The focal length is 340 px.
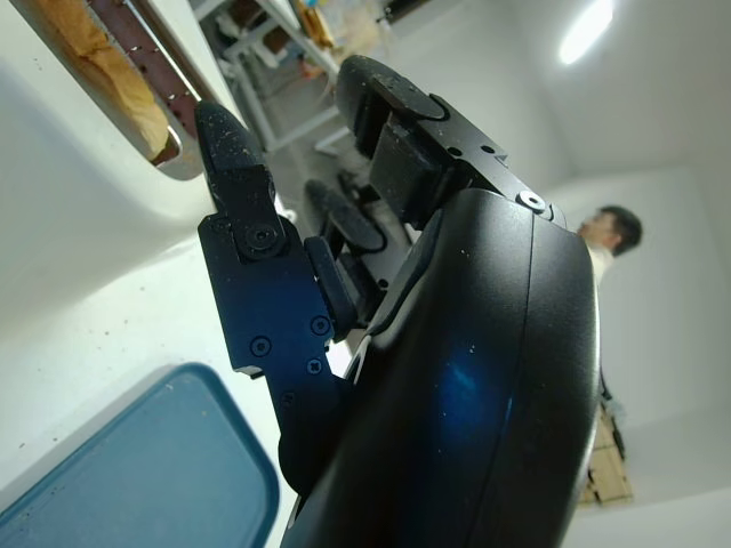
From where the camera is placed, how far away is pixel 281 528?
0.306m

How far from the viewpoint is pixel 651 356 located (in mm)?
2760

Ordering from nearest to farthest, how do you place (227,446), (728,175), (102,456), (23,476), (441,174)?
(441,174), (23,476), (102,456), (227,446), (728,175)

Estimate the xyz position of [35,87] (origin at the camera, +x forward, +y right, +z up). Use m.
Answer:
(0.097, -0.092, 0.053)

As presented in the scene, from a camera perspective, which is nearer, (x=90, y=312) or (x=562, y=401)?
(x=562, y=401)

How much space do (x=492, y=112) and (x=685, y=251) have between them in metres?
1.987

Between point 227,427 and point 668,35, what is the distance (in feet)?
11.951

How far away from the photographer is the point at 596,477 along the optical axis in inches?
103.58

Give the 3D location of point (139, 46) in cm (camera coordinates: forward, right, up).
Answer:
(16.6, -10.4, 10.9)

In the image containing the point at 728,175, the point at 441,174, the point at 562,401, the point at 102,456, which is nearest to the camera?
the point at 562,401

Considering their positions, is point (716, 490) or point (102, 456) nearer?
point (102, 456)

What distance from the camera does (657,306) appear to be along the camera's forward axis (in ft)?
8.948

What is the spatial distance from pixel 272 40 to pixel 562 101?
2568 millimetres

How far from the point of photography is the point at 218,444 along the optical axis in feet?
0.948

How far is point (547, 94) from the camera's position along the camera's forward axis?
312.4 centimetres

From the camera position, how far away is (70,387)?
0.688ft

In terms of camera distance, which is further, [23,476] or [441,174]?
[23,476]

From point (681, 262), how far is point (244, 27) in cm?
380.8

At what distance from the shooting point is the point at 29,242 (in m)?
0.126

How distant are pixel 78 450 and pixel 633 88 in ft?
12.340

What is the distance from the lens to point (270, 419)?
357 millimetres

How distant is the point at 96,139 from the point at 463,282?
121mm

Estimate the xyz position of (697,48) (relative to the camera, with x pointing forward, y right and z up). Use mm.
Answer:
(2252, 2381, 1521)
